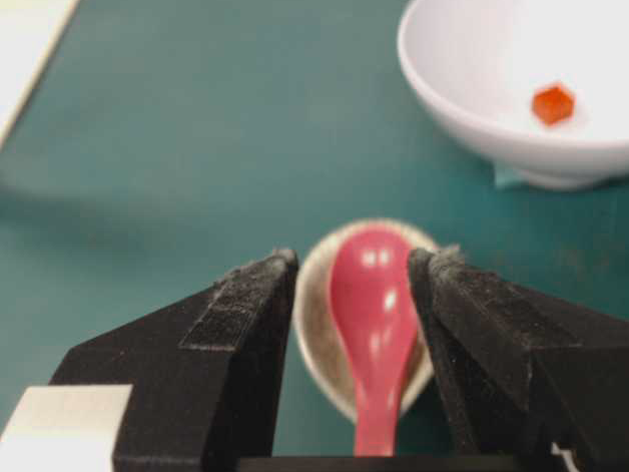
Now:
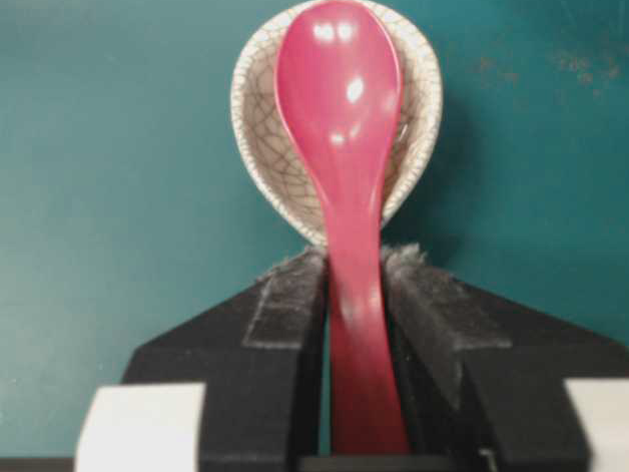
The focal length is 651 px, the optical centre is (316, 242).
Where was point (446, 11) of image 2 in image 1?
[467, 217]
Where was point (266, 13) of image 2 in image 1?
[326, 220]
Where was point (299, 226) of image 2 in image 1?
[340, 403]
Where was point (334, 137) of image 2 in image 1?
[368, 337]
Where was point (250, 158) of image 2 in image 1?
[307, 348]
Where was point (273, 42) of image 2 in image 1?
[327, 260]
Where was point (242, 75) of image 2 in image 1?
[303, 286]
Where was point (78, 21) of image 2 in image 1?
[185, 229]
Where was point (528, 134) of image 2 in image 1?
hidden
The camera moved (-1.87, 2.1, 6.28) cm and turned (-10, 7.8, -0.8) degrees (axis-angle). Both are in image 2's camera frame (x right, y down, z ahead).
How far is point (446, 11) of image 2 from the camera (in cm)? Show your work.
In image 1: (467, 217)
Lens distortion: small
Corrected for the turn = (467, 217) rotated by (10, -7.8, 0.8) degrees = (379, 104)
Disparity in y = 104 - 11 = 93 px
Pixels from centre = 104 - 242 = -138 px
Depth = (focal length · move down - pixels from centre · move ahead) / disparity = (651 · 2.1 - (-138) · 6.28) / 93 = (1367.1 - (-866.64)) / 93 = 2233.74 / 93 = 24.0 cm
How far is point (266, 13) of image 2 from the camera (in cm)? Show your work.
In image 1: (326, 220)
Lens distortion: small
Corrected for the turn = (326, 220) rotated by (10, -7.8, 0.8) degrees = (237, 103)
Disparity in y = 103 - 13 = 90 px
Pixels from centre = 103 - 242 = -139 px
Depth = (focal length · move down - pixels from centre · move ahead) / disparity = (651 · 2.1 - (-139) · 6.28) / 90 = (1367.1 - (-872.92)) / 90 = 2240.02 / 90 = 24.9 cm
